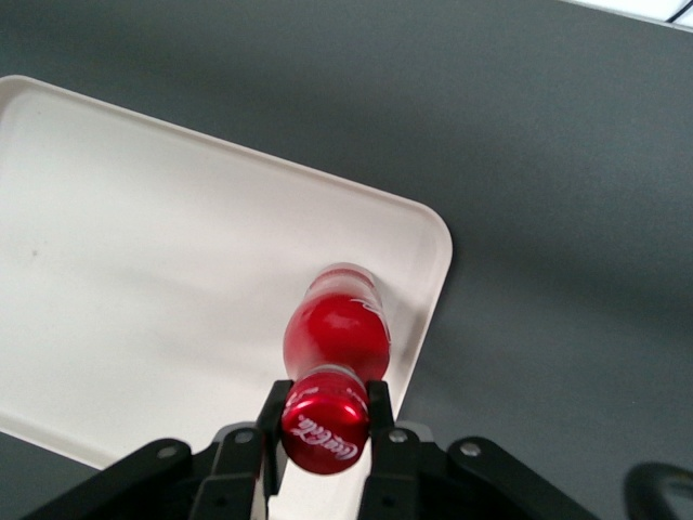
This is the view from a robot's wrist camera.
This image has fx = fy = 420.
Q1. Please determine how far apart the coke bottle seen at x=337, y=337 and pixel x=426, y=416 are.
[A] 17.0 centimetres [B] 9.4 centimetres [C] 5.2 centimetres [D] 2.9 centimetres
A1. A

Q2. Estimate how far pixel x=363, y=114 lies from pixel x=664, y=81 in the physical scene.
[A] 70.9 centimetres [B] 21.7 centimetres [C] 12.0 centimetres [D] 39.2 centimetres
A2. B

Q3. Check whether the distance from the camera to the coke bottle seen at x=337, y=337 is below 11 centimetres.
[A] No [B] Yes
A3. A

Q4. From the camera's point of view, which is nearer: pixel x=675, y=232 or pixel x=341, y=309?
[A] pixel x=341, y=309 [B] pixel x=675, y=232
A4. A

